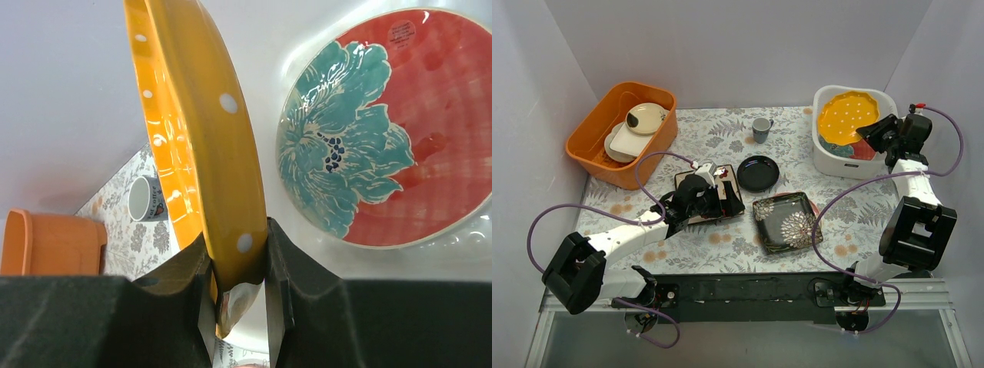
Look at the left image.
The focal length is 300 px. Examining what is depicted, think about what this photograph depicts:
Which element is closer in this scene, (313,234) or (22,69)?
(313,234)

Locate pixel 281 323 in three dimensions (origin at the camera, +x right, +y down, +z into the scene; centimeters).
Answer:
(0.9, 3.5, 7.6)

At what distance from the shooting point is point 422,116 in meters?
0.258

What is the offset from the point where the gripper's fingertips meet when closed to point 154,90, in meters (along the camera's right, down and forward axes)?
(-0.069, -0.094, 0.082)

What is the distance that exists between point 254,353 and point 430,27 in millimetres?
400

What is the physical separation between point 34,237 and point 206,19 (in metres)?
0.673

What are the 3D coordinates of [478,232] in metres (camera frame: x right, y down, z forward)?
(0.183, 0.036, 0.235)

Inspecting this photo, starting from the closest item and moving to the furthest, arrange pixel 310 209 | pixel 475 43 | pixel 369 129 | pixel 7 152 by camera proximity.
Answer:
pixel 475 43 → pixel 369 129 → pixel 310 209 → pixel 7 152

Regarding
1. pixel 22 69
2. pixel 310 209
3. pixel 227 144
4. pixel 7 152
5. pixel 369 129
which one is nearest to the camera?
pixel 227 144

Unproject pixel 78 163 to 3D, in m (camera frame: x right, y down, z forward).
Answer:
(-0.373, -0.053, 0.667)

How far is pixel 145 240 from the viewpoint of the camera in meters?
0.604

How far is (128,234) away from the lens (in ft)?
2.146

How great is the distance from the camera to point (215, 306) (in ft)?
0.373

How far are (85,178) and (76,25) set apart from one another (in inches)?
17.78

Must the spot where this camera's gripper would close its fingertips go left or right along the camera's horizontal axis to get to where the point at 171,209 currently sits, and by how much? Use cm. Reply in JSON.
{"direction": "left", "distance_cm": 6.1}

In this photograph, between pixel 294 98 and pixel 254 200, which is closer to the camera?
pixel 254 200

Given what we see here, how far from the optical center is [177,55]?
0.094m

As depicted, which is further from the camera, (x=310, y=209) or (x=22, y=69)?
(x=22, y=69)

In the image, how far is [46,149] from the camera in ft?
1.918

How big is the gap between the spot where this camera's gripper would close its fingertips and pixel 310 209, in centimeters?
18.0

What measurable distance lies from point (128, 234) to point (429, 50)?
2.017 feet

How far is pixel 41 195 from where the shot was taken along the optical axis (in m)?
0.760

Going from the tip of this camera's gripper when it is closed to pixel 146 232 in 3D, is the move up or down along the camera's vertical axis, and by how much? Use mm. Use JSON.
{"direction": "down", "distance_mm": 72}

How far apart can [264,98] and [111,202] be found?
0.522 meters

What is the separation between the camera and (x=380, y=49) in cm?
28.4

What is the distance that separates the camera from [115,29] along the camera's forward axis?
38.2 centimetres

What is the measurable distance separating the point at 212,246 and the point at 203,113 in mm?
43
